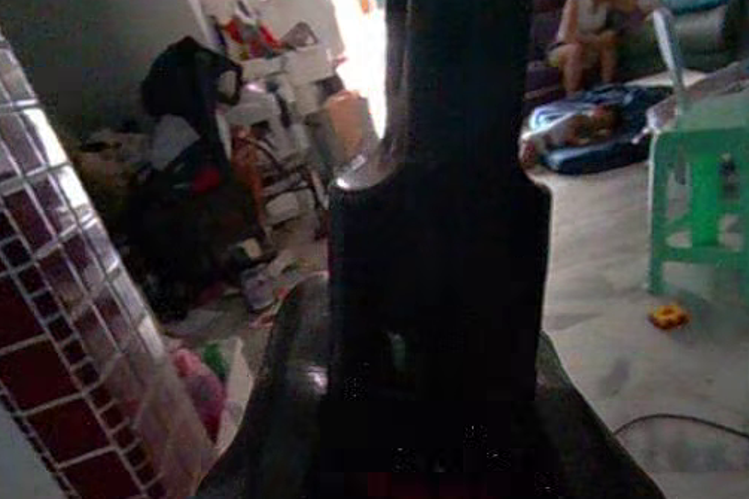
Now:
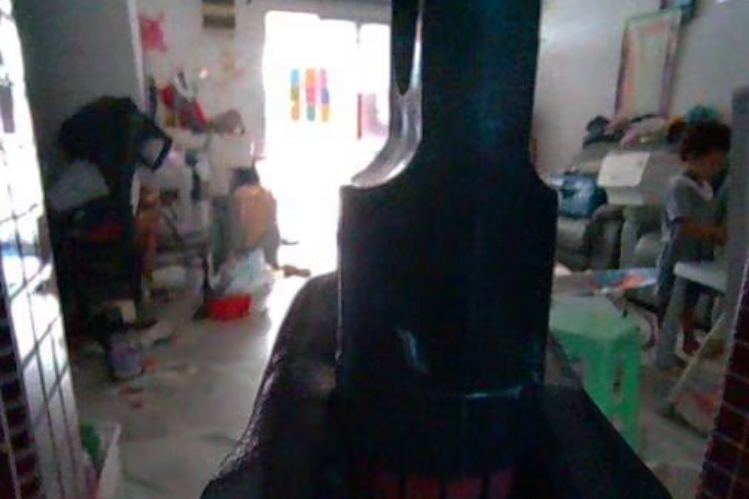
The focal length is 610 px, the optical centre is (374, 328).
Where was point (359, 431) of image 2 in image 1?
on the gripper
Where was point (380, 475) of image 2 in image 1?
on the gripper
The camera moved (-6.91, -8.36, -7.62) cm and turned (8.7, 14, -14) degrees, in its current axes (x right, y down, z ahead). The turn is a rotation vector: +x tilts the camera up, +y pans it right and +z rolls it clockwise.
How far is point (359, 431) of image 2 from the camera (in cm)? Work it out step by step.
In image 1: it moves with the camera, so can't triangulate
Estimated depth ≈ 6.8 cm
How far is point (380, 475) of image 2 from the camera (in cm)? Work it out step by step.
In image 1: it moves with the camera, so can't triangulate
Estimated depth ≈ 6.7 cm
